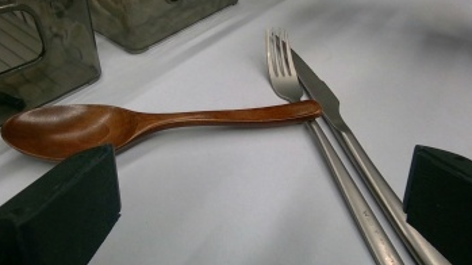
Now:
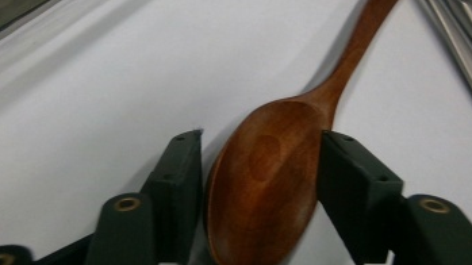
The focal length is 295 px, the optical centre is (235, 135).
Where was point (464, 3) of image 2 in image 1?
[343, 132]
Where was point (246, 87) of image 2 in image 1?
[146, 211]
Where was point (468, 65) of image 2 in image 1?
[345, 186]
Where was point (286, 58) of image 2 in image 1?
[187, 183]
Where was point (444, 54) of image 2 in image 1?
[328, 176]
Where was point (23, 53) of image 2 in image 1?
out of view
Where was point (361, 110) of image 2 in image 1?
[250, 230]
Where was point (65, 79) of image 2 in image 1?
out of view
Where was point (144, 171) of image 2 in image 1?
out of view
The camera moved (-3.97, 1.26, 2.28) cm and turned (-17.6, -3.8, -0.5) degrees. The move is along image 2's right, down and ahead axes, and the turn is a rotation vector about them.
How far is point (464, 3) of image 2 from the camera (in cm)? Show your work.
Same point in image 1: (343, 132)
Lens distortion: small
Corrected for the turn = (343, 132) rotated by (17.6, 3.8, 0.5) degrees = (373, 38)
Parallax in x = 373 - 464 = -91 px
Pixels from centre = 373 - 235 = 138 px
Depth = (focal length · move right - pixels from centre · move ahead) / parallax = (295 · (-3.97) - 138 · 2.28) / (-91) = (-1171.15 - 314.64) / (-91) = -1485.79 / (-91) = 16.3 cm
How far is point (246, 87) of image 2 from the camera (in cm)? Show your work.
Same point in image 1: (146, 211)
Lens distortion: small
Corrected for the turn = (146, 211) rotated by (17.6, 3.8, 0.5) degrees = (169, 118)
Parallax in x = 169 - 246 = -77 px
Pixels from centre = 169 - 235 = -66 px
Depth = (focal length · move right - pixels from centre · move ahead) / parallax = (295 · (-3.97) - (-66) · 2.28) / (-77) = (-1171.15 - (-150.48)) / (-77) = -1020.67 / (-77) = 13.3 cm
